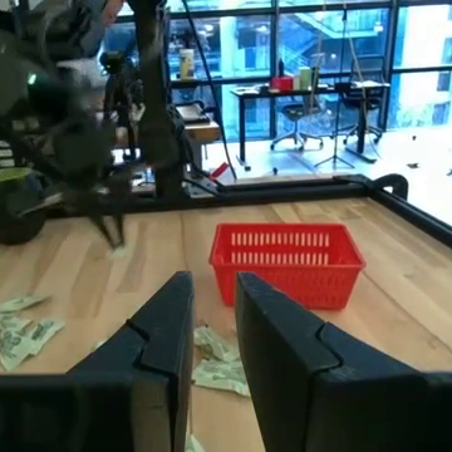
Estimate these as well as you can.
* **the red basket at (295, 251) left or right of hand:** Right
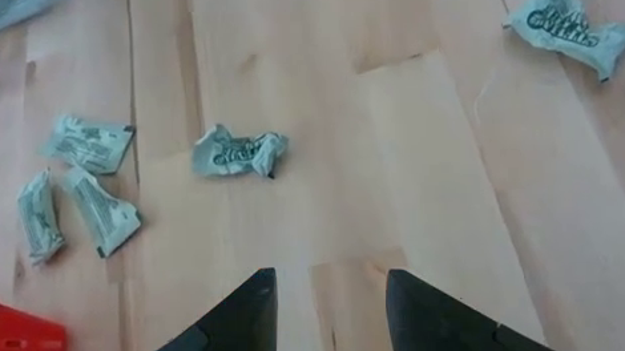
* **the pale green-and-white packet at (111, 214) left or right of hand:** Left
